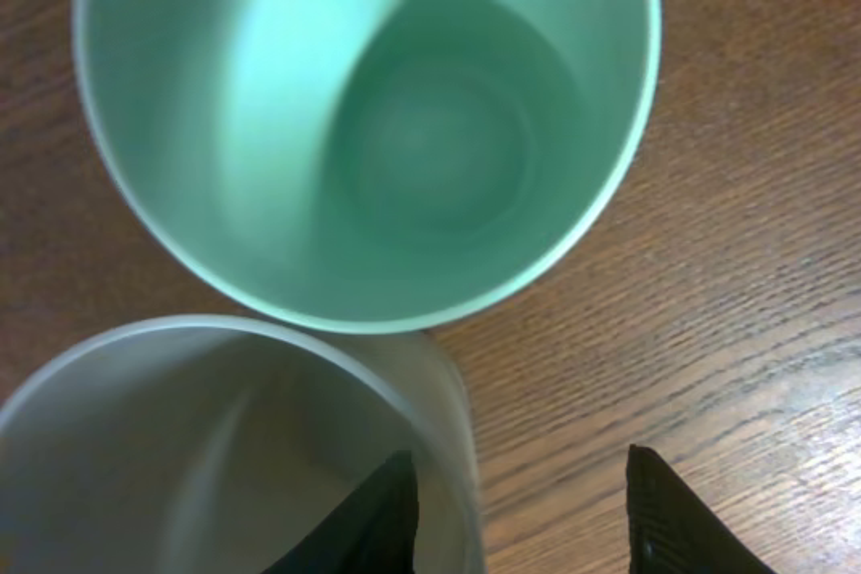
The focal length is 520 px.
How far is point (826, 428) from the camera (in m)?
0.159
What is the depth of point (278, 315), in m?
0.069
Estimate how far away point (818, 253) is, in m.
0.155
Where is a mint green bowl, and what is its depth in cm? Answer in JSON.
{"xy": [370, 150], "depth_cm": 15.0}
